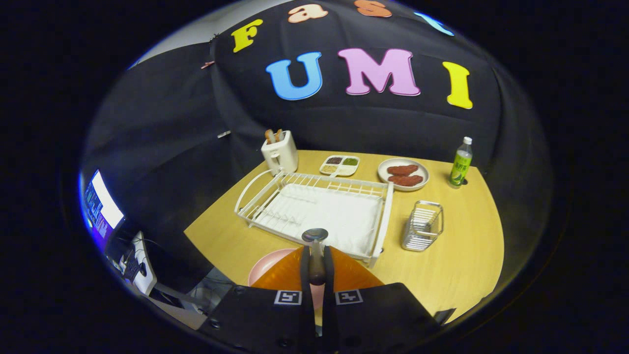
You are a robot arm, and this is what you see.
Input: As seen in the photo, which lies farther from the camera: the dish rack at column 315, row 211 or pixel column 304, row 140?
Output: Pixel column 304, row 140.
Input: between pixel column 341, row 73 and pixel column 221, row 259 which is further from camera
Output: Pixel column 341, row 73.
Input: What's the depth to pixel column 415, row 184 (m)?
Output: 0.49m.
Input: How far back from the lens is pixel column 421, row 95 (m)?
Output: 0.50m.
